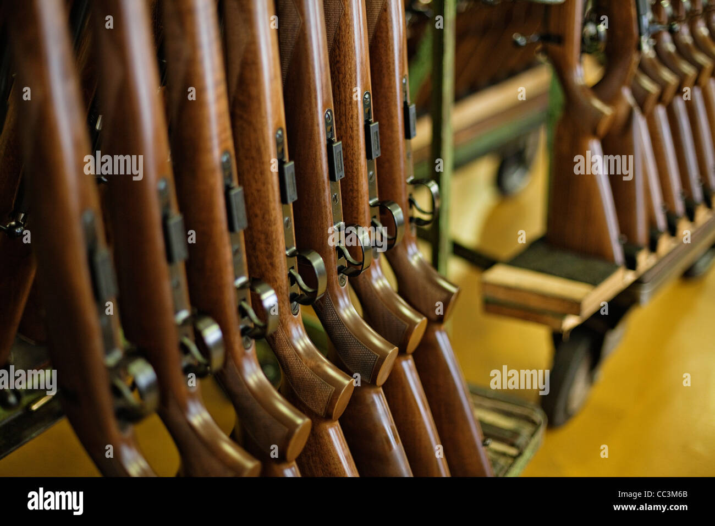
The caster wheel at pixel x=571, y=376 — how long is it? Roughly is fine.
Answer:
0.2 meters
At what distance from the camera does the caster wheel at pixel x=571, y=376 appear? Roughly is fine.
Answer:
2.2 meters
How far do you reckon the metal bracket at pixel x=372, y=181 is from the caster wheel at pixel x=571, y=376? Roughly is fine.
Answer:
0.9 meters
